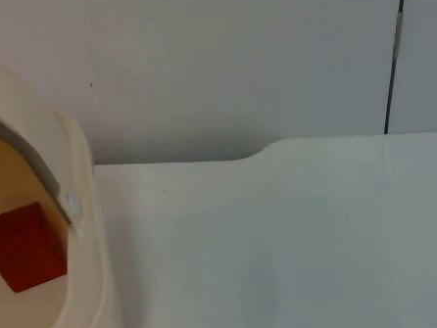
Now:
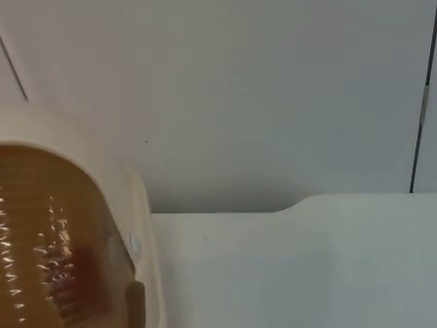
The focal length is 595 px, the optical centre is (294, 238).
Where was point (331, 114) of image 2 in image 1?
[295, 48]
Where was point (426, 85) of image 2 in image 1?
[399, 12]
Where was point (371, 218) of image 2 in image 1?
[343, 163]
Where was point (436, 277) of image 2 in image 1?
[411, 225]
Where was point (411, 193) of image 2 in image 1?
[385, 134]
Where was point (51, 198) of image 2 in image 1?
out of view
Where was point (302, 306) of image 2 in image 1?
[269, 261]
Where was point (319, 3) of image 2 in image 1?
out of view
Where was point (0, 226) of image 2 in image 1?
out of view
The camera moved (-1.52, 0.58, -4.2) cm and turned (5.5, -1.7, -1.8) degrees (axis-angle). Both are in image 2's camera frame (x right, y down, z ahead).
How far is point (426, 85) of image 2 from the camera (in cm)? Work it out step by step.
Match in image 1: (399, 12)
Lens distortion: small
With the camera's turn undone = (399, 12) rotated by (-5.5, 1.7, 1.8) degrees = (420, 78)
Parallax in y = 78 − 85 = -7 px, too small to triangulate
Depth ≈ 57.8 cm
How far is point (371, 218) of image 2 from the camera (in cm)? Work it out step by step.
Match in image 1: (343, 163)
Lens distortion: small
With the camera's turn undone = (343, 163) rotated by (-5.5, 1.7, 1.8) degrees = (362, 222)
Parallax in x = 362 − 371 = -9 px, too small to triangulate
Depth ≈ 65.9 cm
